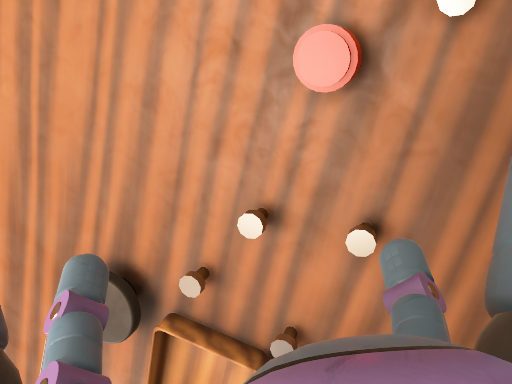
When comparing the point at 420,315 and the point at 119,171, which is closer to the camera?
the point at 420,315

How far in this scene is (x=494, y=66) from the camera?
1.110 feet

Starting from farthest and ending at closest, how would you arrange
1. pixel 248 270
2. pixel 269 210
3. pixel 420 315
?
1. pixel 248 270
2. pixel 269 210
3. pixel 420 315

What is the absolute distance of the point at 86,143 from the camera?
0.497m

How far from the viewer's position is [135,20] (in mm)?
432

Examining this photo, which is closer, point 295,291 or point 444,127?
point 444,127

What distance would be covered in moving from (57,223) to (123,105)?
0.187 meters

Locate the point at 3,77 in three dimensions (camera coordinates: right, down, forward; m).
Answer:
(-0.290, -0.131, 0.511)

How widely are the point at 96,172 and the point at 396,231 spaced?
1.080ft

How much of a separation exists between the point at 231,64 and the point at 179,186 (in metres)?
0.139

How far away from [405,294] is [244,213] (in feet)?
0.783

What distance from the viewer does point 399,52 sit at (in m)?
0.359

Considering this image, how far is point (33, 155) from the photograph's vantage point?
0.530 m

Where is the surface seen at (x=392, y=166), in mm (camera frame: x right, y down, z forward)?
(119, -22, 387)

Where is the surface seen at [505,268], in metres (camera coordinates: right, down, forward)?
(0.033, 0.010, 0.060)

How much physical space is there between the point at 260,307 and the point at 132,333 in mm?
153

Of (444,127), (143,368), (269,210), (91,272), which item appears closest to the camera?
(91,272)

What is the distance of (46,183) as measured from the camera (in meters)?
0.536

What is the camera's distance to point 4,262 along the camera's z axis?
0.607m

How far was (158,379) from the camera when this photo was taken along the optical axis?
55.4cm

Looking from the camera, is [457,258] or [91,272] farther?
[457,258]

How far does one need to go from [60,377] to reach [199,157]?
1.034 ft

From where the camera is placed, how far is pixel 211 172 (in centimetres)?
45.2
